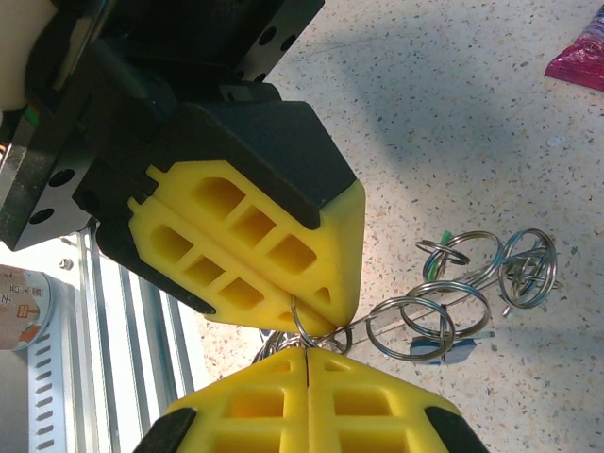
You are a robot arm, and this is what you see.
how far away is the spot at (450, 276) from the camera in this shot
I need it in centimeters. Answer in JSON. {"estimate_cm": 23.4}
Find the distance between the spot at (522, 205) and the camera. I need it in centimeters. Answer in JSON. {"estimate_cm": 23.2}
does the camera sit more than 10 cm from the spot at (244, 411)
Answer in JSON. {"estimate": false}
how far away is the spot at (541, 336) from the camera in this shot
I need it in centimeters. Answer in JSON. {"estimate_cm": 20.8}
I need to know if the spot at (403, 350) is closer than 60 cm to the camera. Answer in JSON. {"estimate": true}
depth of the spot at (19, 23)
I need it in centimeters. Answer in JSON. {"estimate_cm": 8.1}
